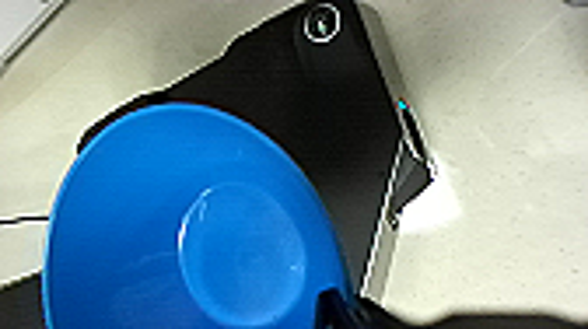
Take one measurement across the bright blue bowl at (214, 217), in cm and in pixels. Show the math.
Physical size ~ 14.4 cm
Edge pixels: (50, 217), (327, 217)
Apparent size = 327 - 50 = 277 px
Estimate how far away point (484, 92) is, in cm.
62.2
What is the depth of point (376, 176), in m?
0.411
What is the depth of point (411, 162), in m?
0.407
